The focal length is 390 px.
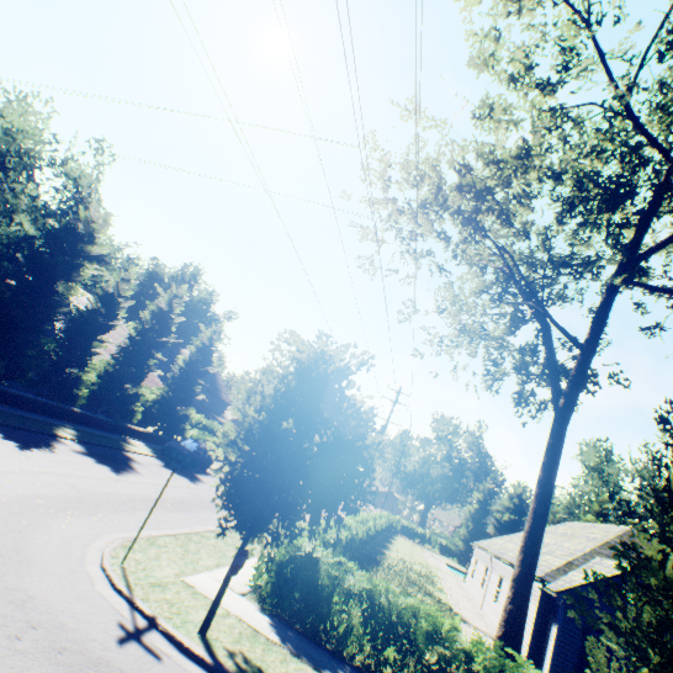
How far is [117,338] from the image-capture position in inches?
1246

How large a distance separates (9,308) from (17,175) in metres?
8.80

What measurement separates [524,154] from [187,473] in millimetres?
24021

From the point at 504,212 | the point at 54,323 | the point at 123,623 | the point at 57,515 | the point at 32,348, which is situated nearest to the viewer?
the point at 123,623

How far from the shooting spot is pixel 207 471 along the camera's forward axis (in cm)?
2944

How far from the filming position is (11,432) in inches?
604

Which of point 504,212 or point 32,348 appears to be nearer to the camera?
point 504,212

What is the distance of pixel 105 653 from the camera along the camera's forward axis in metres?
6.06

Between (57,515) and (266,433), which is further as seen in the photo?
(57,515)

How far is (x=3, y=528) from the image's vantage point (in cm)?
812

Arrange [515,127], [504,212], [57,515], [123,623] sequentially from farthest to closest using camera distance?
[515,127], [504,212], [57,515], [123,623]

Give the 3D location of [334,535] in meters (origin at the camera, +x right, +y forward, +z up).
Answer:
(-0.06, 14.74, -7.29)

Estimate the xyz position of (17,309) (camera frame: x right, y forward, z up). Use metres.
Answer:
(-15.31, 19.14, 1.29)

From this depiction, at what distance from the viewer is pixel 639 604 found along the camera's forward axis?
6720 millimetres

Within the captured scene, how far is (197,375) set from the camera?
3322 centimetres

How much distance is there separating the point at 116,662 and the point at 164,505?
9897 millimetres

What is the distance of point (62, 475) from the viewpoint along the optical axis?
13.1 m

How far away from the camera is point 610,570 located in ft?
53.8

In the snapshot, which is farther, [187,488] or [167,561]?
[187,488]

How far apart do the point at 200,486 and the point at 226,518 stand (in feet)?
52.8

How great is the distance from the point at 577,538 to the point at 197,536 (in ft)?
71.7

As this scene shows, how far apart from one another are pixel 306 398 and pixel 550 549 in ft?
70.9

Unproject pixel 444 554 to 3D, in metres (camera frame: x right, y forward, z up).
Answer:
(15.79, 58.57, -31.74)
